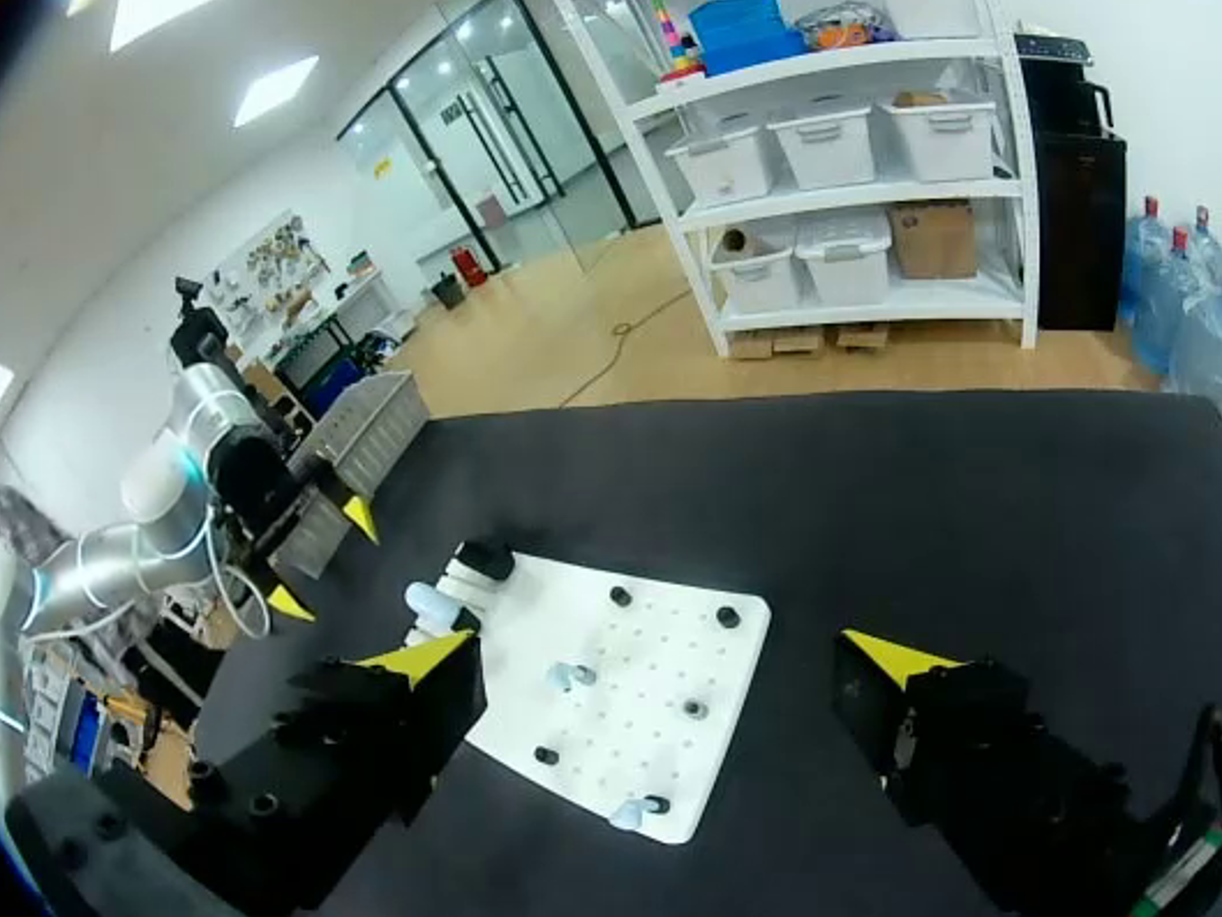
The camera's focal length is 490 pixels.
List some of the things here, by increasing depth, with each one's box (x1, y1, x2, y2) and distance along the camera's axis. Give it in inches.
- white pegboard: [464, 554, 772, 845], 11.2 in
- gray plastic basket: [275, 372, 430, 580], 23.1 in
- white storage bin: [880, 90, 996, 182], 35.8 in
- white storage bin: [769, 95, 875, 189], 42.8 in
- white metal shelf: [679, 164, 1023, 231], 43.3 in
- white storage bin: [665, 113, 772, 206], 49.3 in
- white metal shelf: [718, 266, 1023, 333], 51.1 in
- brown cardboard box: [889, 201, 977, 279], 51.6 in
- white storage bin: [797, 210, 892, 307], 53.2 in
- white storage bin: [709, 222, 804, 314], 60.5 in

